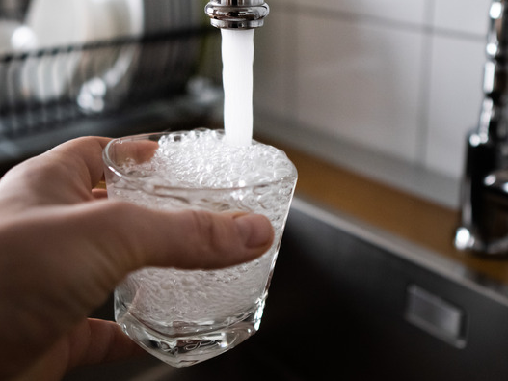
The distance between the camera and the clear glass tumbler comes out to 17.2 inches.
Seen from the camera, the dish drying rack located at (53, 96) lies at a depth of 39.6 inches.
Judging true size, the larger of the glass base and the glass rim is the glass rim.
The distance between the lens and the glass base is 17.7 inches.
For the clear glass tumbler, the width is 3.0 inches.
